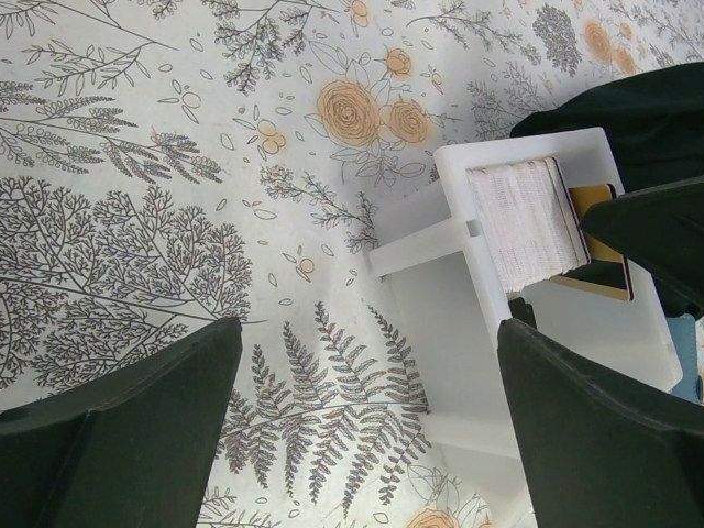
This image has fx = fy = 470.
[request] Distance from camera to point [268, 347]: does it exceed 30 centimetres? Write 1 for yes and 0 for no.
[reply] 0
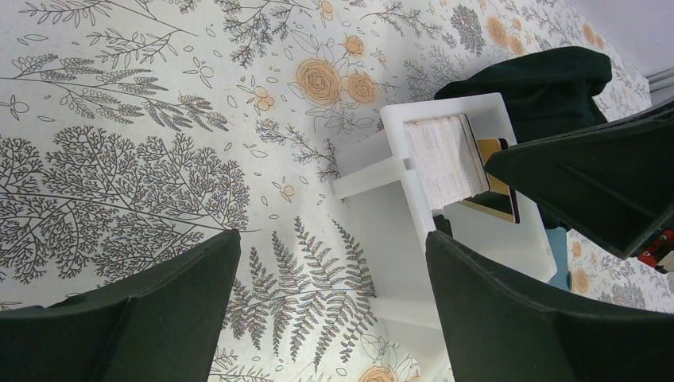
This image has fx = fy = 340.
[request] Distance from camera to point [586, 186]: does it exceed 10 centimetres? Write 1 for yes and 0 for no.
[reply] 1
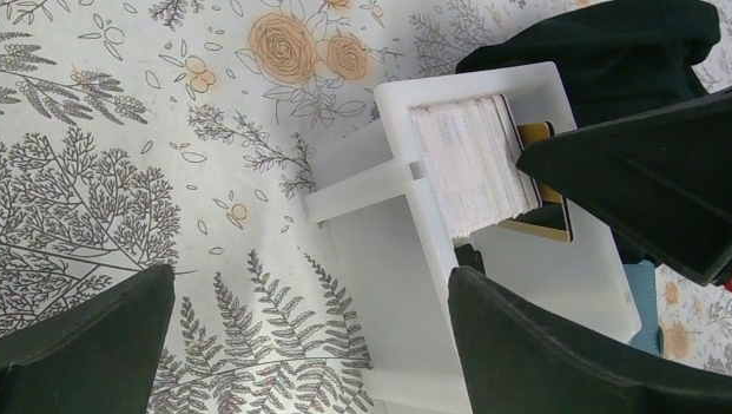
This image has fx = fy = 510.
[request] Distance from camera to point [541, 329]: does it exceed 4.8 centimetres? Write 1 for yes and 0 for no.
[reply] 1
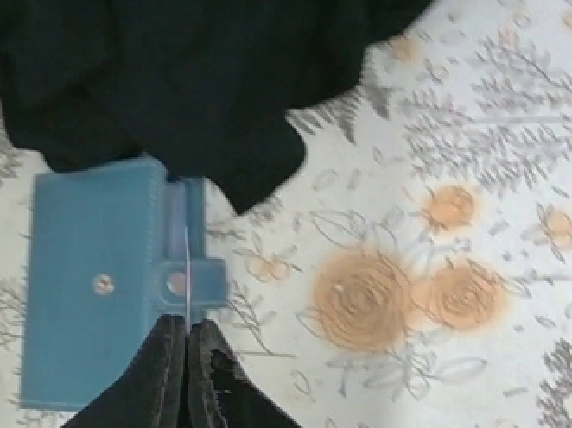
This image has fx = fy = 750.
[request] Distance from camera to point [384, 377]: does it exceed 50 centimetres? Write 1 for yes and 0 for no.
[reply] 0
